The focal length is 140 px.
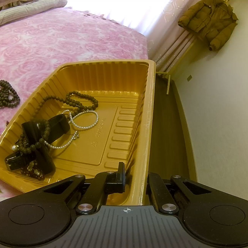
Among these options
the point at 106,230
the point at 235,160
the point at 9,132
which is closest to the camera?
the point at 106,230

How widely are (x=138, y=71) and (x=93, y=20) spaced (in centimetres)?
91.8

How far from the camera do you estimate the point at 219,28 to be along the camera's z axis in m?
1.057

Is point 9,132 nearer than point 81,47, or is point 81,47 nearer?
point 9,132

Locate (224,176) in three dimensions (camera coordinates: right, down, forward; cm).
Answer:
(71.9, 36.6, 78.1)

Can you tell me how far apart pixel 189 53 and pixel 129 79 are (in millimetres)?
1768

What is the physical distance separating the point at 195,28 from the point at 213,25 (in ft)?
0.777

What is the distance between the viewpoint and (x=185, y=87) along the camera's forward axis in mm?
1700

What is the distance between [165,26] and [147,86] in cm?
172.5

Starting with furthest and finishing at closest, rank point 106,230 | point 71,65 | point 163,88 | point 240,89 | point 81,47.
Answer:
point 163,88 > point 240,89 > point 81,47 > point 71,65 > point 106,230

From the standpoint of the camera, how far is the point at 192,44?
4.698 feet

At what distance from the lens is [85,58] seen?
17.30 inches

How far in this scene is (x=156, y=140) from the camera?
121.7cm

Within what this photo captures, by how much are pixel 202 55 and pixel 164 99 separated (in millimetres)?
799

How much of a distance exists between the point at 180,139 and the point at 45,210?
1.454 meters

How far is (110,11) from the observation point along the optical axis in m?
1.326

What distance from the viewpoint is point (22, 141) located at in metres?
0.158

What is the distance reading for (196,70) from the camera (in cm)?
156.6

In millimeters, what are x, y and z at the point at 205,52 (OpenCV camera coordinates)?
(1021, -919, 1418)

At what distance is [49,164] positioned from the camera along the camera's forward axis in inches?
6.53

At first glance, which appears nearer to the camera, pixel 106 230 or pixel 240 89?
pixel 106 230

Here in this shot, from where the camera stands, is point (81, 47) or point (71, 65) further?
point (81, 47)

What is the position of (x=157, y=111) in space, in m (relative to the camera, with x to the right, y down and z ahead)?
(0.355, -0.137, 1.474)
